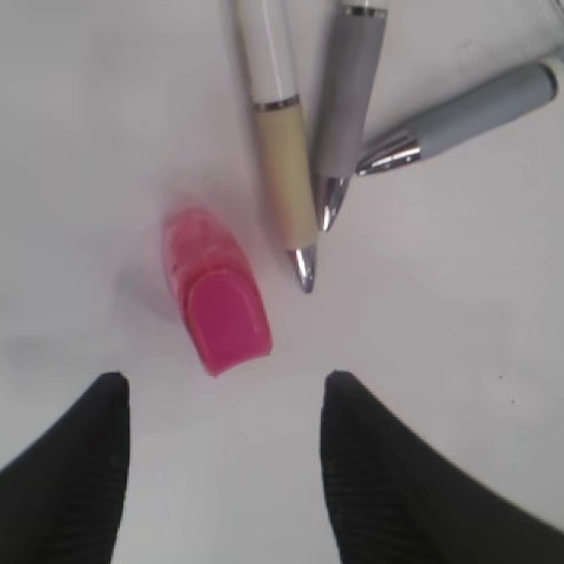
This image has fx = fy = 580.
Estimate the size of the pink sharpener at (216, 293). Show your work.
Real size ≈ 4.3 cm
Edges: (183, 211), (244, 361)
Apparent size = √((244 − 183)² + (361 − 211)²) = 162 px
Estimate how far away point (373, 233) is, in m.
0.168
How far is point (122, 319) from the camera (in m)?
0.164
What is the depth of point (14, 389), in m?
0.166
